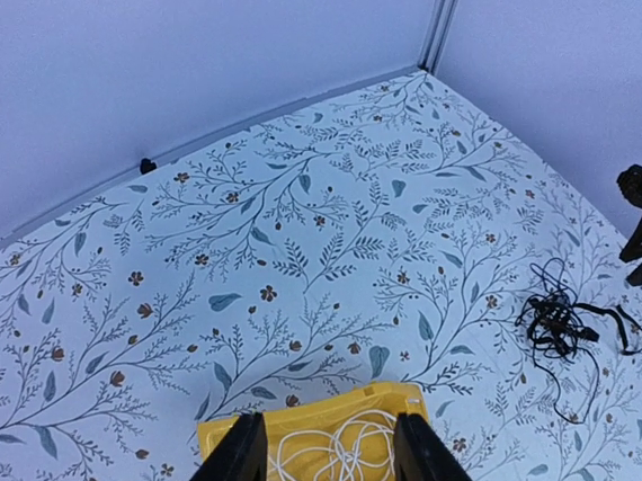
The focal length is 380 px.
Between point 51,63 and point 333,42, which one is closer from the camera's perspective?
point 51,63

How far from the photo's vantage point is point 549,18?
47.0 centimetres

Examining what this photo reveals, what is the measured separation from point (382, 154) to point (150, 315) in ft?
1.167

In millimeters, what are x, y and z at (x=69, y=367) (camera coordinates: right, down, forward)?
(-246, 124, 306)

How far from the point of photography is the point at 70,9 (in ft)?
0.910

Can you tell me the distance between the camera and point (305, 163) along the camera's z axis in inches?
19.17

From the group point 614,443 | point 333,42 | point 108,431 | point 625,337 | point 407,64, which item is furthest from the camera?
point 407,64

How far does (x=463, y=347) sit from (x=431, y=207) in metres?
0.182

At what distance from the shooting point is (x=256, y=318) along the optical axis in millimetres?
362

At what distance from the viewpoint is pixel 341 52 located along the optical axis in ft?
1.859

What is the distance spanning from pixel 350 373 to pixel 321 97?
1.452 ft

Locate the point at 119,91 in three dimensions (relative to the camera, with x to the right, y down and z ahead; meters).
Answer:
(-0.237, -0.174, 0.387)

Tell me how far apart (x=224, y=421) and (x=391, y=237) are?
0.277m

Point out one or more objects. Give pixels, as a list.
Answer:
- yellow plastic bin (220,431)

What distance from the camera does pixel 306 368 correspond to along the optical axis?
0.339 m

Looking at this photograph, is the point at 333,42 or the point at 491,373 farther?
the point at 333,42

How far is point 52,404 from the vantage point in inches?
11.12

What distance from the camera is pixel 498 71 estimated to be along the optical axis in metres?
0.604
